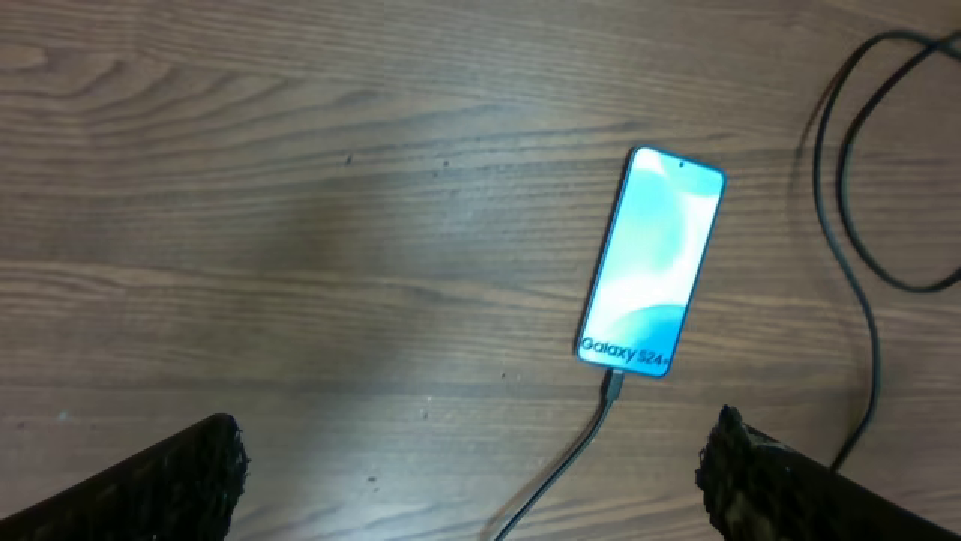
Guess the length of the phone. Measure in mm. -> At its longest, the phone measures roughly 157 mm.
